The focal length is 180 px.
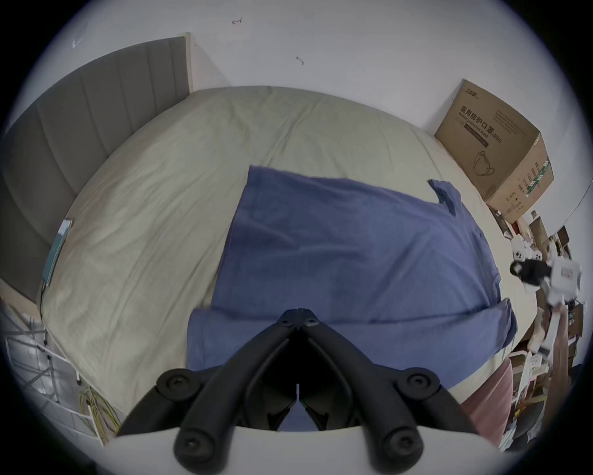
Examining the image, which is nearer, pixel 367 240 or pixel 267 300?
pixel 267 300

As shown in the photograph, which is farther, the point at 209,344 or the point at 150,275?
the point at 150,275

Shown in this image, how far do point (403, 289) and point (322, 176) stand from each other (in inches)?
8.96

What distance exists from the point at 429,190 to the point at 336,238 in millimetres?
337

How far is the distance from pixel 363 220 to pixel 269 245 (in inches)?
5.88

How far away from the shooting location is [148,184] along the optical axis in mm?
243

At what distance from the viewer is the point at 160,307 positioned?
153mm

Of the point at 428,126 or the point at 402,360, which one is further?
the point at 428,126

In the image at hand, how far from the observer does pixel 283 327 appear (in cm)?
8.3

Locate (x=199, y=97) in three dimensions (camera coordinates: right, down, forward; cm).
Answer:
(-43.2, -63.0, 53.7)

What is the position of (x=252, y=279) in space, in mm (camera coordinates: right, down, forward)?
(-49, 45, 187)

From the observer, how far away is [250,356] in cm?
6.0

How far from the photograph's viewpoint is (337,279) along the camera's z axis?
205 millimetres

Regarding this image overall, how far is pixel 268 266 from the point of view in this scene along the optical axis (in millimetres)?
198

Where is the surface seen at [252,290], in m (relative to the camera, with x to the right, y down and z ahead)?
(-0.048, 0.056, 0.181)

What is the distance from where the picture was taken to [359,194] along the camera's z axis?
29.0cm

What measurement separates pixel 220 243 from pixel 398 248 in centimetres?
25.7

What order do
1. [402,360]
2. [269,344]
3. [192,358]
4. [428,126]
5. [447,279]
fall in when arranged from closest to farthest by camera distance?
[269,344], [192,358], [402,360], [447,279], [428,126]

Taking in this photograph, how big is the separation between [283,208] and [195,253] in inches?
5.18

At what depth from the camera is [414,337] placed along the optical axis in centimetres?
17.4

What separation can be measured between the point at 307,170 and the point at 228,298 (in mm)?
247

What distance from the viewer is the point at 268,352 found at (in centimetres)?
6.6

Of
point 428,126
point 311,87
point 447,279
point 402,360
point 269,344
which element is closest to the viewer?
point 269,344
